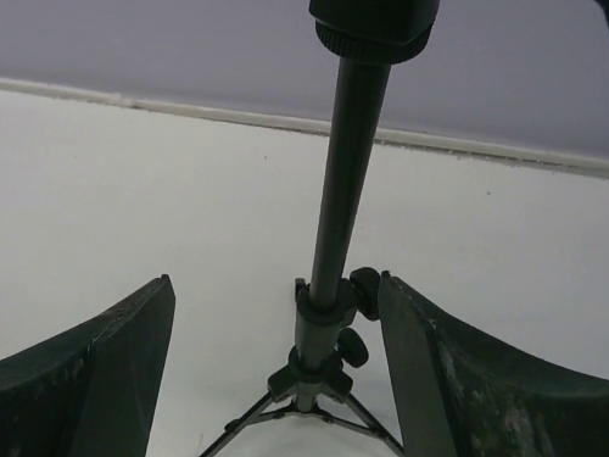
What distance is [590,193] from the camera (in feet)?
1.391

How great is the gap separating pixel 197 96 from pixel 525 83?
12.07 inches

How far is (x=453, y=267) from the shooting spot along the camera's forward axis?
1.252 ft

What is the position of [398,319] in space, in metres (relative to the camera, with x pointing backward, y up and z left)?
(-0.122, -0.023, -0.024)

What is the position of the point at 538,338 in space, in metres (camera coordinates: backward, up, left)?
(-0.350, -0.080, -0.171)

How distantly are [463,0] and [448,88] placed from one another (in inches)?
3.24

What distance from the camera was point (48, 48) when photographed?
1.533 ft

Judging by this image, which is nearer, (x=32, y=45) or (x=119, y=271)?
(x=119, y=271)

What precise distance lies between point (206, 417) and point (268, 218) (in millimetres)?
165

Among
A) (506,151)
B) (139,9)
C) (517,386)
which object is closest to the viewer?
(517,386)

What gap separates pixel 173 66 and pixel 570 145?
0.386 metres

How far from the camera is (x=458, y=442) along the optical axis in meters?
0.079

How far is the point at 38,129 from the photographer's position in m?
0.464

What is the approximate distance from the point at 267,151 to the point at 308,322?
0.277m

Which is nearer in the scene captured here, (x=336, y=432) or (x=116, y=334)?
(x=116, y=334)

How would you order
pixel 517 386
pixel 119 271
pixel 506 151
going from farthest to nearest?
pixel 506 151
pixel 119 271
pixel 517 386

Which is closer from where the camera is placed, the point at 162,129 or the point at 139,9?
the point at 139,9

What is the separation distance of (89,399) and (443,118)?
1.397 ft

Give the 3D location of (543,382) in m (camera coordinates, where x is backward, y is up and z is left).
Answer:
(-0.069, -0.022, -0.034)

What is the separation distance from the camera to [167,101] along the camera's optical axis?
488 mm

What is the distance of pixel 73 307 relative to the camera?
0.360m

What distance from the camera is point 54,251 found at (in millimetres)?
388

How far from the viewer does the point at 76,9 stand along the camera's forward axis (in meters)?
0.425
